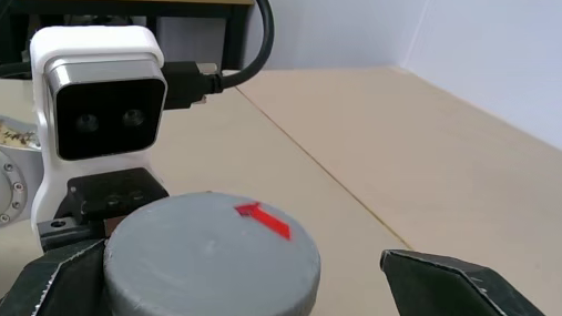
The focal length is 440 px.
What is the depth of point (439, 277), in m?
0.081
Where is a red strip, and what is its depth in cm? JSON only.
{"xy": [248, 210], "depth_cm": 11.4}
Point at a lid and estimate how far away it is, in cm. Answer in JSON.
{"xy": [208, 278], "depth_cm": 9.2}
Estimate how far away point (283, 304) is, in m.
0.089
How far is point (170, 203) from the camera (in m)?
0.114
